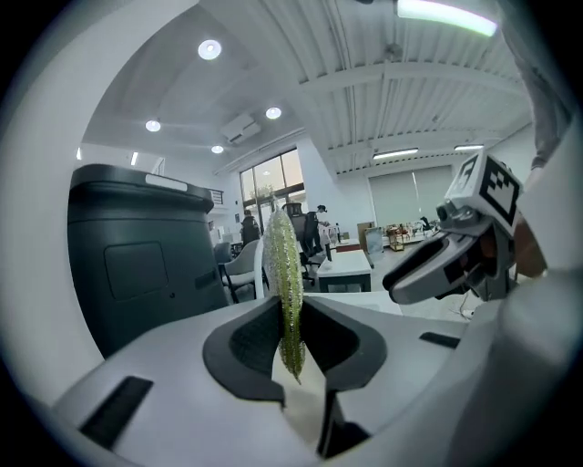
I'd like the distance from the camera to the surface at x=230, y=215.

6434 millimetres

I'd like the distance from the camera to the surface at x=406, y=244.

3497 millimetres

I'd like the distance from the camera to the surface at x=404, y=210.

3659 millimetres

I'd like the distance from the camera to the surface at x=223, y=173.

6281 millimetres

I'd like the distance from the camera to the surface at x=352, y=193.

4382 millimetres

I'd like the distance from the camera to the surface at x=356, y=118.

1906 millimetres

